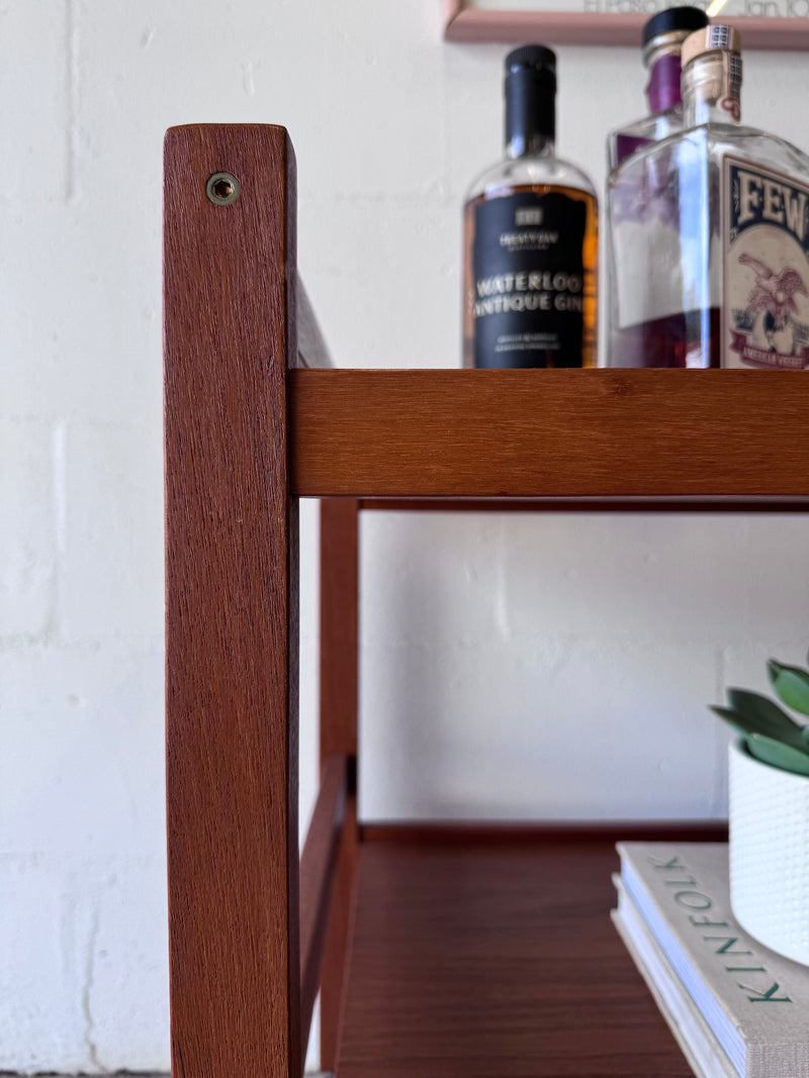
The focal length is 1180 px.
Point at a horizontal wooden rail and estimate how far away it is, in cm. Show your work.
Location: (320, 880)
Opposite edges: (302, 1057), (335, 757)
Size in pixels = sqrt((335 - 302)**2 + (1057 - 757)**2) = 302 px
Actual size ~ 20.3 cm
Depth = focal length * actual size / size in pixels = 1180 * 20.3 / 302 = 79.3 cm
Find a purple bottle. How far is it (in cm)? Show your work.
Location: (659, 81)
Opposite edges: (612, 170), (685, 8)
Size in pixels = sqrt((685 - 612)**2 + (170 - 8)**2) = 178 px
Actual size ~ 12.8 cm
Depth = focal length * actual size / size in pixels = 1180 * 12.8 / 178 = 84.9 cm
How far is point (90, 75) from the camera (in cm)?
110.5
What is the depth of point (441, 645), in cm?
114.7
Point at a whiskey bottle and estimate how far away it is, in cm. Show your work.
Location: (531, 237)
Opposite edges: (529, 365), (533, 45)
Size in pixels = sqrt((533 - 529)**2 + (365 - 45)**2) = 320 px
Actual size ~ 19.5 cm
Depth = focal length * actual size / size in pixels = 1180 * 19.5 / 320 = 71.9 cm
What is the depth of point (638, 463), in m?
0.551
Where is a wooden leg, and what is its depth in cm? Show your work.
Location: (338, 740)
Opposite edges: (334, 1067), (338, 502)
Size in pixels = sqrt((338 - 334)**2 + (1067 - 502)**2) = 565 px
Actual size ~ 51.7 cm
Depth = focal length * actual size / size in pixels = 1180 * 51.7 / 565 = 108.0 cm
